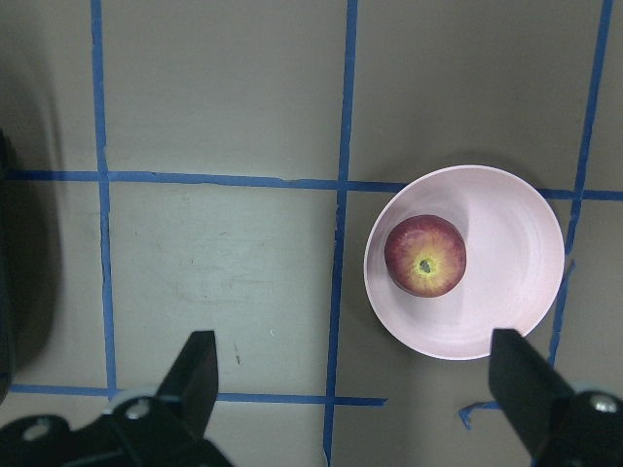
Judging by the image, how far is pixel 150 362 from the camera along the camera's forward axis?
0.49 metres

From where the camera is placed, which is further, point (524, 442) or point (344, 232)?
point (344, 232)

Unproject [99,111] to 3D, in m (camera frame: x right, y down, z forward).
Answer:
(-0.211, -0.115, 0.436)

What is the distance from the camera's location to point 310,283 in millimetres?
473

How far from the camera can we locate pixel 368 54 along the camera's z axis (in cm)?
43.0

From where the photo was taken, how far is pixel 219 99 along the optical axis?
17.17 inches

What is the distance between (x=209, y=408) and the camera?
13.6 cm

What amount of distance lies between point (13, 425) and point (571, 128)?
19.36 inches

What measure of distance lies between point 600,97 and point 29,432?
1.679 feet

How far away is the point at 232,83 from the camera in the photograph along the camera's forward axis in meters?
0.43

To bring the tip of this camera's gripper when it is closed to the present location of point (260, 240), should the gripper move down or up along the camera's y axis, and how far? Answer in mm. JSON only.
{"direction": "up", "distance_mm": 29}

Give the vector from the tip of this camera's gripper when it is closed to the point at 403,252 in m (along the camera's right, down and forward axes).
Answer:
(0.062, -0.020, 0.240)

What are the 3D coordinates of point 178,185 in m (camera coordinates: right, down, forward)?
(-0.139, -0.046, 0.451)

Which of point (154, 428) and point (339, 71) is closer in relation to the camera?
point (154, 428)

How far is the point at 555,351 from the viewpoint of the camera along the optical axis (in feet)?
1.62

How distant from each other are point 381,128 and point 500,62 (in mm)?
129

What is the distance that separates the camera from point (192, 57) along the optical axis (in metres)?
0.43

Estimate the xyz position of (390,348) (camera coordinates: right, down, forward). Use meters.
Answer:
(0.076, 0.126, 0.488)

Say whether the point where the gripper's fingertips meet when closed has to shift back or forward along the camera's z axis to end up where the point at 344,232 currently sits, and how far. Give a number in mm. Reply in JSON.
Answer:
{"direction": "forward", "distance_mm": 304}

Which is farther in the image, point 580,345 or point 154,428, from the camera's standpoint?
point 580,345

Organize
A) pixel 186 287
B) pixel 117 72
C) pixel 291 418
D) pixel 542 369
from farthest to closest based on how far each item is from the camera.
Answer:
pixel 291 418 > pixel 186 287 > pixel 117 72 > pixel 542 369

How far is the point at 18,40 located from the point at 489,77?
444 millimetres

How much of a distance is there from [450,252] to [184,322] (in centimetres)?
27.9

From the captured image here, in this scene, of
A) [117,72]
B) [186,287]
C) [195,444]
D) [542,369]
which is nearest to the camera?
[195,444]

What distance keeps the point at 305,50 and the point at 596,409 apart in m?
0.40

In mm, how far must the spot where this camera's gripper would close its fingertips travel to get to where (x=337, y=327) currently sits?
329

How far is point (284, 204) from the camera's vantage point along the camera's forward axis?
1.498 feet
